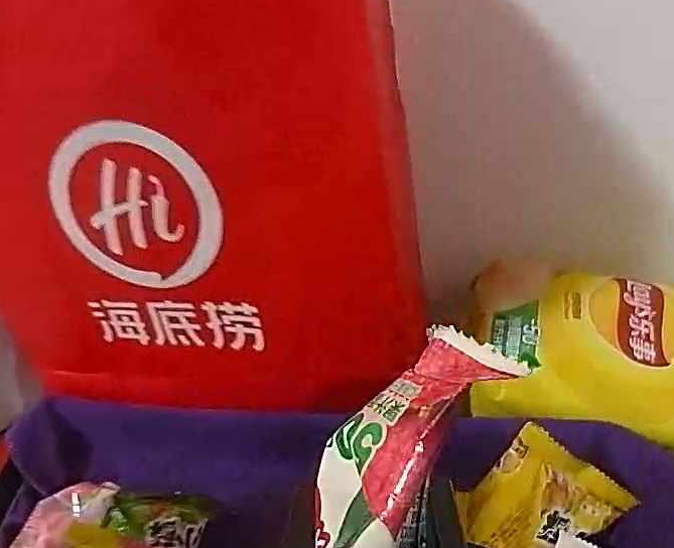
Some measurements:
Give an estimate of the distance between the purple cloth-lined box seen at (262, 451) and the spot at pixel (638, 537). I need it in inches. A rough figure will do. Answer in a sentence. Measured in 3D, the distance from the purple cloth-lined box seen at (262, 451) to the spot at pixel (638, 537) is 8 inches.
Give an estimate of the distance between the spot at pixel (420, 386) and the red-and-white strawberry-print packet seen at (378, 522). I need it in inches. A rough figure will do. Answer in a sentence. Measured in 3D, the distance from the spot at pixel (420, 386) to the red-and-white strawberry-print packet seen at (378, 522) is 1 inch.
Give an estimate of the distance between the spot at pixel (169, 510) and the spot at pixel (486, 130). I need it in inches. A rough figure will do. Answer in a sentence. Measured in 3D, the distance from the spot at pixel (169, 510) to the spot at pixel (486, 130) is 10 inches.
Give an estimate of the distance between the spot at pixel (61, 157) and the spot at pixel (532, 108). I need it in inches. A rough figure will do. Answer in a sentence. Measured in 3D, the distance from the spot at pixel (61, 157) to the spot at pixel (532, 108) is 10 inches.
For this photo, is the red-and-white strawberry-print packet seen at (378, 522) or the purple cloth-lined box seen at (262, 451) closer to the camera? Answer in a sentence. When the red-and-white strawberry-print packet seen at (378, 522) and the purple cloth-lined box seen at (262, 451) are compared by distance to the camera, the closer is the red-and-white strawberry-print packet.
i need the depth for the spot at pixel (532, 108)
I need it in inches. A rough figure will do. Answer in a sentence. The z-distance from the camera to the spot at pixel (532, 108) is 13 inches.
